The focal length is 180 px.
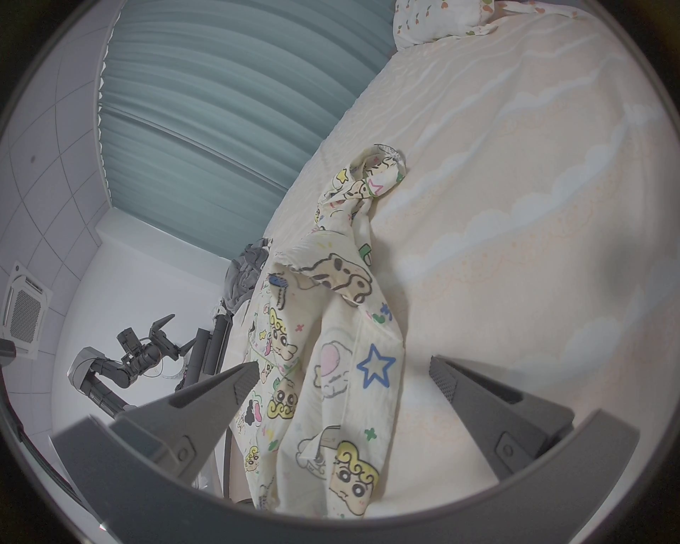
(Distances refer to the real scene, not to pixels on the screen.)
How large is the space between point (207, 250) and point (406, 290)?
3.075 meters

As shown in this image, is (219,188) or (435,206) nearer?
(435,206)

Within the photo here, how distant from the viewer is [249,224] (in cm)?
196.4

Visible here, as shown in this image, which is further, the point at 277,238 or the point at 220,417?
the point at 277,238

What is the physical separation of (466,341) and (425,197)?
10.8 cm

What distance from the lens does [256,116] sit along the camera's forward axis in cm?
102.4

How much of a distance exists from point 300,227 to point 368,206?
293 mm

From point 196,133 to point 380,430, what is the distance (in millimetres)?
2003

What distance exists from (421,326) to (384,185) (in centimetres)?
14.1

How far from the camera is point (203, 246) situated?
2.322 meters

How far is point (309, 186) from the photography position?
59.7 cm

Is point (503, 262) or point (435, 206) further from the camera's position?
point (435, 206)

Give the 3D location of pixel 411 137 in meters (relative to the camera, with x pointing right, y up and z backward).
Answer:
(0.089, 0.166, -0.185)

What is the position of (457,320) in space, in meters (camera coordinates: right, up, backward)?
(0.058, -0.024, -0.079)

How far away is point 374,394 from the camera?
9.5 cm

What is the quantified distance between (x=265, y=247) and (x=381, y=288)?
822 mm

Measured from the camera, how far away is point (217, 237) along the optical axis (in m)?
2.170

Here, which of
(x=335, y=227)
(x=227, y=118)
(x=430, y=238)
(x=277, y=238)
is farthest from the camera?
(x=227, y=118)

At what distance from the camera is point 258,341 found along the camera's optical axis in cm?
36.0

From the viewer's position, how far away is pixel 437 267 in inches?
4.01

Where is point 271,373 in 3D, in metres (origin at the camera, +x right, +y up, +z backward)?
(-0.104, -0.154, -0.249)

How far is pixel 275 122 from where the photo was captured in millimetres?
1080

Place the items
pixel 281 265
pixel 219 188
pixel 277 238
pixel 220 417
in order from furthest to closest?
pixel 219 188, pixel 277 238, pixel 281 265, pixel 220 417
